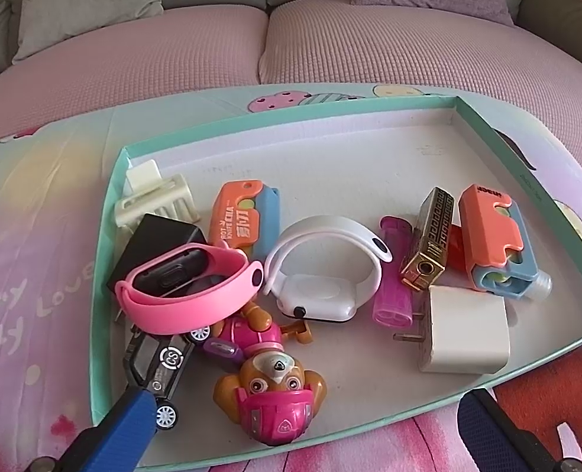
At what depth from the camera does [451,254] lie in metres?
0.185

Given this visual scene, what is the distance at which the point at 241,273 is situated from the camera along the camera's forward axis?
15.3 centimetres

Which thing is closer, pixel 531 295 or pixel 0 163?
pixel 531 295

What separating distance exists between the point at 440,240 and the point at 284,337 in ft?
0.309

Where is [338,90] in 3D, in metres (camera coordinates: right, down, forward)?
(0.048, -0.155, 0.362)

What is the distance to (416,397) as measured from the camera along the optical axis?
0.516 feet

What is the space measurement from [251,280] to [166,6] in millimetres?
869

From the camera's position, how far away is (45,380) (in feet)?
0.561

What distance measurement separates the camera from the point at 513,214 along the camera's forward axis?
184 millimetres

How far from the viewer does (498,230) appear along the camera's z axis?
16.8 centimetres

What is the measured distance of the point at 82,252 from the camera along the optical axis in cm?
23.4

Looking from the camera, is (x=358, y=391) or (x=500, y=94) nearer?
(x=358, y=391)

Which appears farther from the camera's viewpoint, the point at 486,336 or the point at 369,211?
the point at 369,211

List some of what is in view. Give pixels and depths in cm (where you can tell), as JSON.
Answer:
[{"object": "pink watch band", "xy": [191, 304]}, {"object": "black charger", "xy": [156, 239], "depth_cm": 19.5}, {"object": "white watch", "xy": [327, 274]}, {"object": "teal tray", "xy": [357, 162], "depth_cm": 27.2}, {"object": "black toy car", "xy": [159, 369], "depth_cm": 14.6}, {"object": "white charger", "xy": [466, 337], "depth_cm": 15.1}]

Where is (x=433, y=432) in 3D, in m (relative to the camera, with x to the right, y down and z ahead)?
(0.069, 0.093, 0.146)

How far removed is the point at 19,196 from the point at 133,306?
25.3cm

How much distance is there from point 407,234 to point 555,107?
18.24 inches

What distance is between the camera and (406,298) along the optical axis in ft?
0.548
